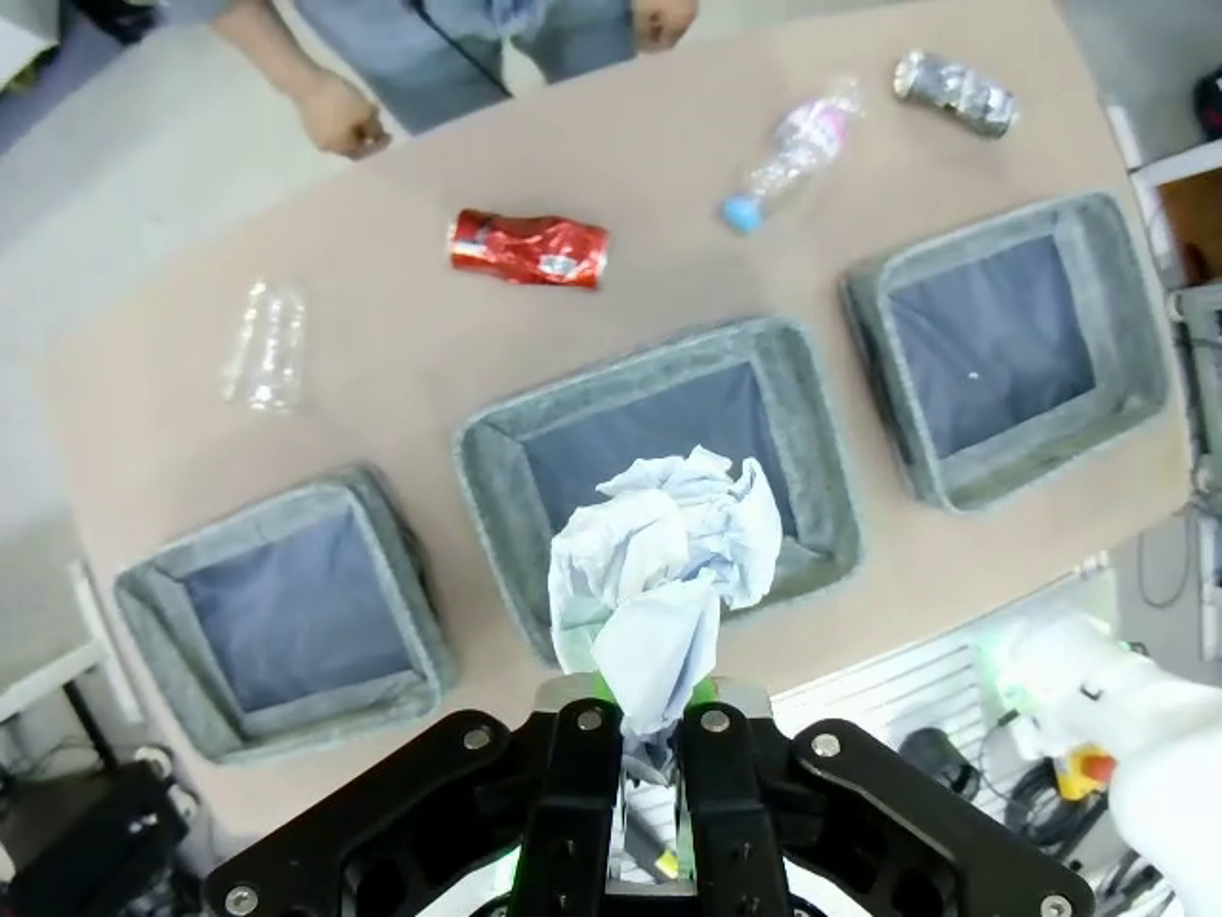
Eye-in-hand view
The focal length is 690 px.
- Looking from the camera, where would a wedge on the red can at (x=520, y=249) stop it from drifting sideways into the bottle at (x=808, y=138), left or right?
= right
- If the camera panned left, would the bottle at (x=808, y=138)'s distance from the centre of the view grow?
= yes
